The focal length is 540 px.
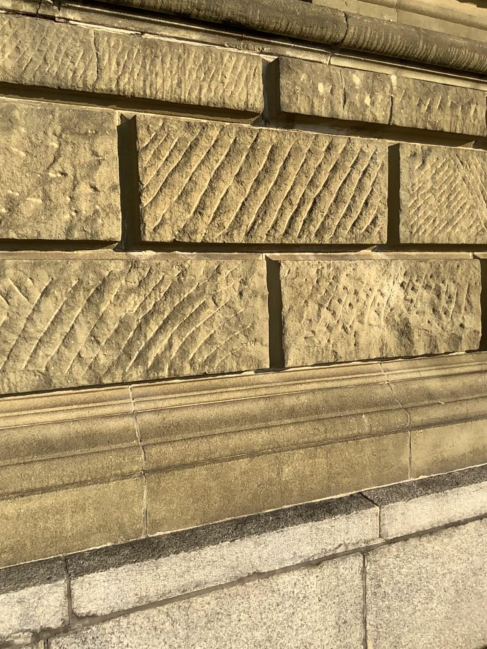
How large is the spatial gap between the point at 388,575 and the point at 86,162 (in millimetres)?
1947

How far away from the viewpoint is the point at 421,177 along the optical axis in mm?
2428

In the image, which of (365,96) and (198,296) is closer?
(198,296)

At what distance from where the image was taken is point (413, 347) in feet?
8.24

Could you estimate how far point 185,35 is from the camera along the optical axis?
201 cm

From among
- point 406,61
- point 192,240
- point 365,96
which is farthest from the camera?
point 406,61

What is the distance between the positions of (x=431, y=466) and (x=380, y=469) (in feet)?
0.92

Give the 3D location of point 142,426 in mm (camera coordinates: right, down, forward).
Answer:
(-363, 392, 1947)

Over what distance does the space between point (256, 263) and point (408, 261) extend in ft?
2.59

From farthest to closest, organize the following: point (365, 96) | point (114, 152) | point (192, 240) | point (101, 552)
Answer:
point (365, 96) → point (192, 240) → point (114, 152) → point (101, 552)

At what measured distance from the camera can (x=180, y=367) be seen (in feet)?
6.61

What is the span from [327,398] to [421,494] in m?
0.55

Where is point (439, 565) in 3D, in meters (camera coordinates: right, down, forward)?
(0.83, 1.05, 2.28)

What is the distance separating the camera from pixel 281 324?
2.20m

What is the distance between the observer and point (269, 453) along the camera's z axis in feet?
6.82

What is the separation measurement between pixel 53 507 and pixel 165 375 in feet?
1.88

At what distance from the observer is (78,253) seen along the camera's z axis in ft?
6.06

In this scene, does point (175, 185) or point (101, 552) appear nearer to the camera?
point (101, 552)

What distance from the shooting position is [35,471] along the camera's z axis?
5.69 ft

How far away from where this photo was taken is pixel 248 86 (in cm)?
207

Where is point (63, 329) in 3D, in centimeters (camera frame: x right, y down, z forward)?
(-61, 4, 183)

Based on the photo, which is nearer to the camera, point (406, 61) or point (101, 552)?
point (101, 552)

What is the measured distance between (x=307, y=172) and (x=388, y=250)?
1.80 ft
